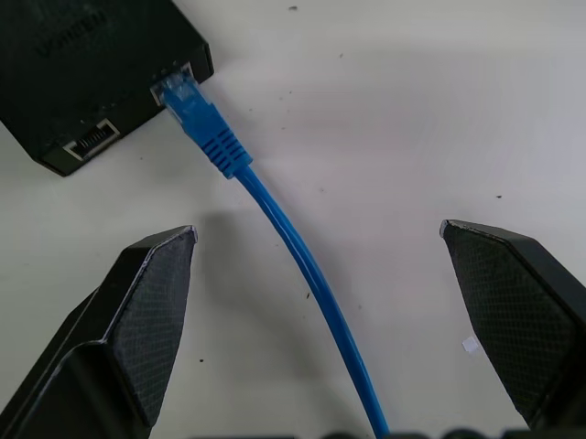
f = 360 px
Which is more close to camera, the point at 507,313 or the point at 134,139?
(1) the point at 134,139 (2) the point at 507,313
(2) the point at 507,313

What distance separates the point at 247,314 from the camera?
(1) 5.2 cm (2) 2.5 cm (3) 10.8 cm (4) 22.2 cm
(3) 10.8 cm

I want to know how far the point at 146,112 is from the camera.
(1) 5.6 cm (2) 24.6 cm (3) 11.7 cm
(3) 11.7 cm

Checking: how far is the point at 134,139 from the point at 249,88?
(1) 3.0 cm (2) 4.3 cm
(2) 4.3 cm

